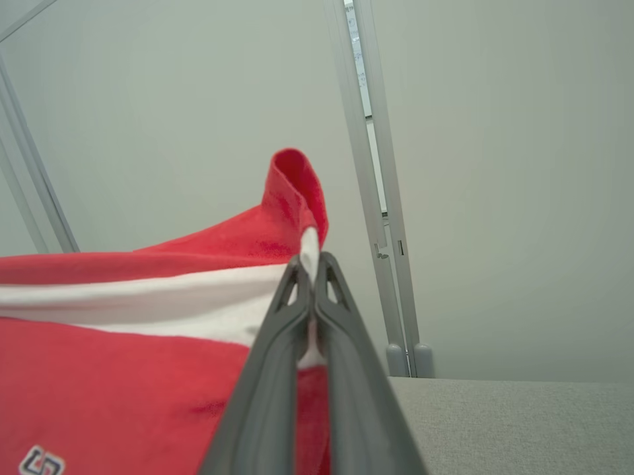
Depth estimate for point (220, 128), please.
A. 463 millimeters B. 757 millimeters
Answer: B
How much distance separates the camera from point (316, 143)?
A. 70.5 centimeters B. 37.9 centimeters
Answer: A
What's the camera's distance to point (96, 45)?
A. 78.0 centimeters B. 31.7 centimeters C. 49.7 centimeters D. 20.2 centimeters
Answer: A
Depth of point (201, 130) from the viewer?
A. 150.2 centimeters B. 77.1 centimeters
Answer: B
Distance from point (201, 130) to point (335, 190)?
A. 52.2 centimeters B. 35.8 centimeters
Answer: B
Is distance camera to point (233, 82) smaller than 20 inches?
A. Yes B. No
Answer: B
